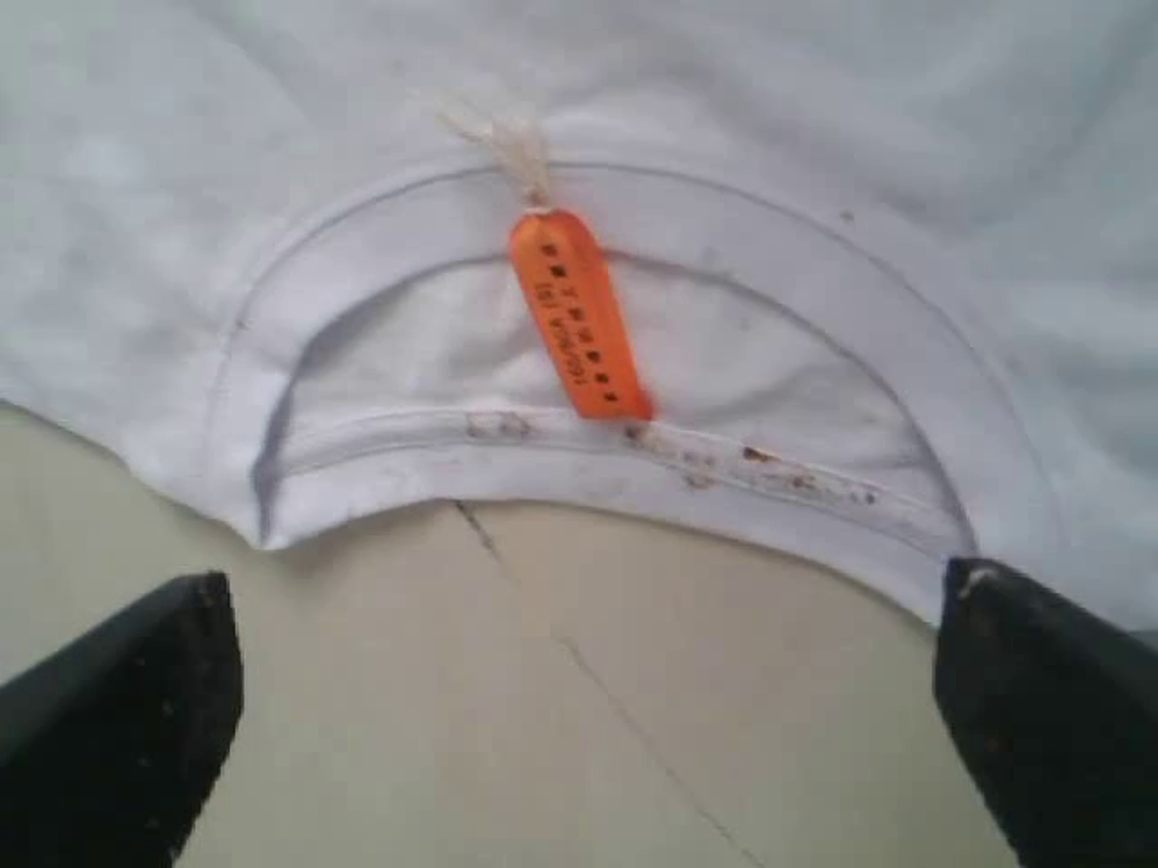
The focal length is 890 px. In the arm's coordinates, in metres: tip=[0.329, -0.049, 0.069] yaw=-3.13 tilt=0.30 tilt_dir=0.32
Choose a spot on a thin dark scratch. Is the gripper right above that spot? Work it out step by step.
Thin dark scratch: at (569, 646)
Spot straight below the gripper: (696, 374)
Offset right in the image ≈ -0.029 m
Offset up in the image ≈ -0.085 m
Image right, in the arm's axes = (cos(yaw), sin(yaw)) = (cos(-3.13), sin(-3.13)) = (-1.000, -0.012)
Image up, in the arm's axes = (-sin(yaw), cos(yaw)) = (0.012, -1.000)
Move = offset right · image right + offset up · image up = -0.029 · (-1.000, -0.012) + (-0.085) · (0.012, -1.000) = (0.028, 0.085) m
New position = tip + move = (0.329, -0.049) + (0.028, 0.085) = (0.357, 0.036) m
Length of the move = √(0.028² + 0.085²) = 0.089 m
Lined up (within 0.02 m)? 0.089 ≥ 0.02, so no
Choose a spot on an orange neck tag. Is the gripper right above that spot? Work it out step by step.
Orange neck tag: at (565, 279)
Spot straight below the gripper: (696, 374)
Offset right in the image ≈ -0.027 m
Offset up in the image ≈ 0.022 m
Image right, in the arm's axes = (cos(yaw), sin(yaw)) = (cos(-3.13), sin(-3.13)) = (-1.000, -0.012)
Image up, in the arm's axes = (-sin(yaw), cos(yaw)) = (0.012, -1.000)
Move = offset right · image right + offset up · image up = -0.027 · (-1.000, -0.012) + 0.022 · (0.012, -1.000) = (0.027, -0.022) m
New position = tip + move = (0.329, -0.049) + (0.027, -0.022) = (0.356, -0.071) m
Length of the move = √(0.027² + (-0.022)²) = 0.035 m
Lined up (within 0.02 m)? 0.035 ≥ 0.02, so no
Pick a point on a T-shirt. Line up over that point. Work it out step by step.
T-shirt: at (871, 216)
Spot straight below the gripper: (696, 374)
Offset right in the image ≈ 0.031 m
Offset up in the image ≈ 0.037 m
Image right, in the arm's axes = (cos(yaw), sin(yaw)) = (cos(-3.13), sin(-3.13)) = (-1.000, -0.012)
Image up, in the arm's axes = (-sin(yaw), cos(yaw)) = (0.012, -1.000)
Move = offset right · image right + offset up · image up = 0.031 · (-1.000, -0.012) + 0.037 · (0.012, -1.000) = (-0.031, -0.037) m
New position = tip + move = (0.329, -0.049) + (-0.031, -0.037) = (0.298, -0.086) m
Length of the move = √((-0.031)² + (-0.037)²) = 0.048 m
Lined up before the move (within 0.02 m)? 0.048 ≥ 0.02, so no
